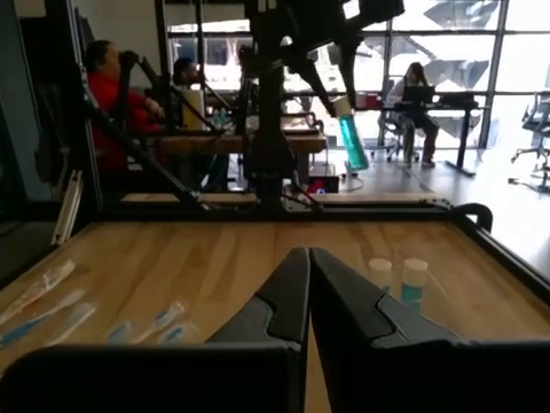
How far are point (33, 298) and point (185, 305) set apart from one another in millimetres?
197

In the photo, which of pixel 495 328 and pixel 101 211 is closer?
pixel 495 328

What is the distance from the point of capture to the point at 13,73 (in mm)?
3005

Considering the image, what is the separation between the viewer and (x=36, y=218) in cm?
77.3

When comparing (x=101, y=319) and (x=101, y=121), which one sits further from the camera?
(x=101, y=121)

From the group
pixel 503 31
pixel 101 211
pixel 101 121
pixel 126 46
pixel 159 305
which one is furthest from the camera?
pixel 503 31

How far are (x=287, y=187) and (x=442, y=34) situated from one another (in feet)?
14.71

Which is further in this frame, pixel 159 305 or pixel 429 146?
pixel 429 146

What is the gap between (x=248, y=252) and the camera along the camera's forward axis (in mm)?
619

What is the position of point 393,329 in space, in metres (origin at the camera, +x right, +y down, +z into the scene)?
(0.019, 0.020, 0.061)

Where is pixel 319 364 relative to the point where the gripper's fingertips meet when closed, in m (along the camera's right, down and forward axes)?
(0.033, 0.144, 0.272)

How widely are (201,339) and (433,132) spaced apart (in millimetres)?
4331

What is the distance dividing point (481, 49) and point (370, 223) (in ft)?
15.27

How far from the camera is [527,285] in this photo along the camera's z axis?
1.666 feet

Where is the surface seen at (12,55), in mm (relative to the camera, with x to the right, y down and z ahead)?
(-2127, -1218, 2999)

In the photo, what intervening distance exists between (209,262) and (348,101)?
0.32 m

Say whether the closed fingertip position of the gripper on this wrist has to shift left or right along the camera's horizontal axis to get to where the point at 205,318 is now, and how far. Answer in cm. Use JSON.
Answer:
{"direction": "left", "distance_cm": 9.5}

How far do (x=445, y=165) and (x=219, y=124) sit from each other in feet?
11.18

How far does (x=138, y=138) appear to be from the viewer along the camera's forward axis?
70.98 inches

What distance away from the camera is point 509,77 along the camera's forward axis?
172.23 inches

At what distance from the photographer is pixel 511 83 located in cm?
438.7

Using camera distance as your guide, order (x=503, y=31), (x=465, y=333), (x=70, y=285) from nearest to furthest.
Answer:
(x=465, y=333) < (x=70, y=285) < (x=503, y=31)

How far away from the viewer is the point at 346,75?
0.42 metres

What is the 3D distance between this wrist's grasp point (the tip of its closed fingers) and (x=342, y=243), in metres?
0.55

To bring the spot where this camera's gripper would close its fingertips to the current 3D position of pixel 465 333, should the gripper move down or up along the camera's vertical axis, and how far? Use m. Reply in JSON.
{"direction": "down", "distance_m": 0.128}

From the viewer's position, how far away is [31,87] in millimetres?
3201

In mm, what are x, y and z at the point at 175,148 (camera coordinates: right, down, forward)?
(-456, -267, 1720)
